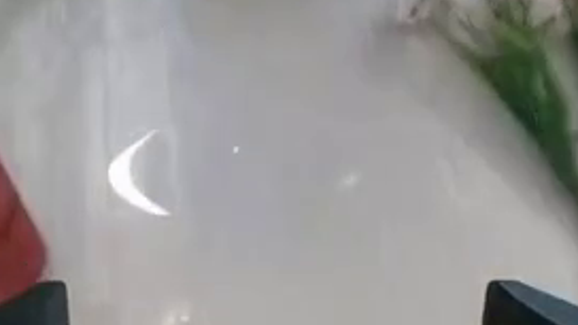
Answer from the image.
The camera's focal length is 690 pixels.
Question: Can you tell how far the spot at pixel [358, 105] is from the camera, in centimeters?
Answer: The depth of the spot at pixel [358, 105] is 45.7 cm.

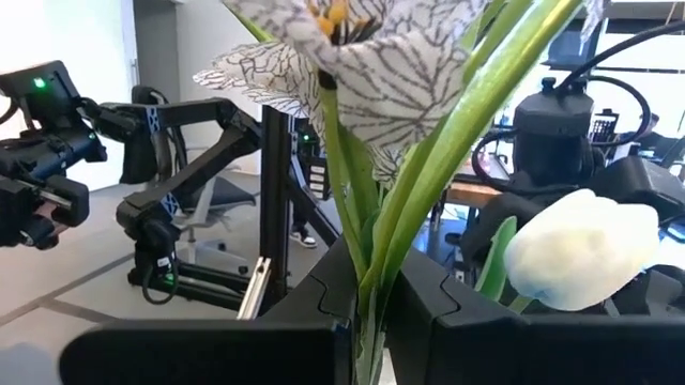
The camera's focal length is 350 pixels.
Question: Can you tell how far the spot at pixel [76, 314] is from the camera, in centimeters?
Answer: The depth of the spot at pixel [76, 314] is 161.4 cm.

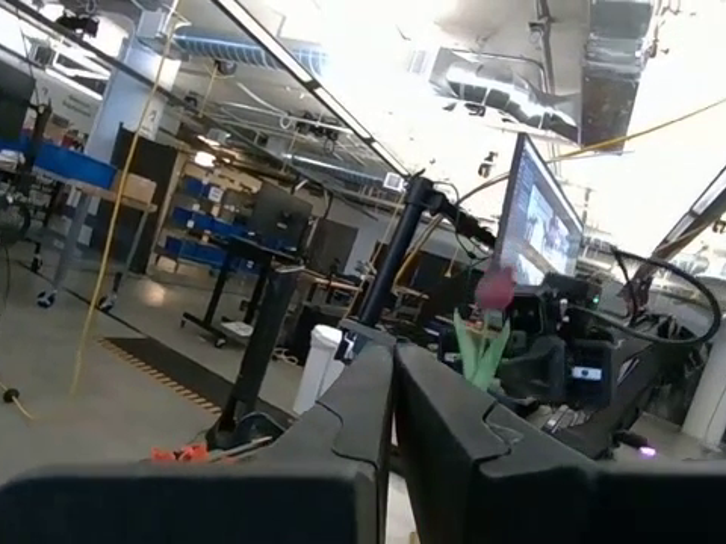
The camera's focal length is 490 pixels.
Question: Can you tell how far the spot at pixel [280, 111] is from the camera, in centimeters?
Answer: The depth of the spot at pixel [280, 111] is 564.0 cm.

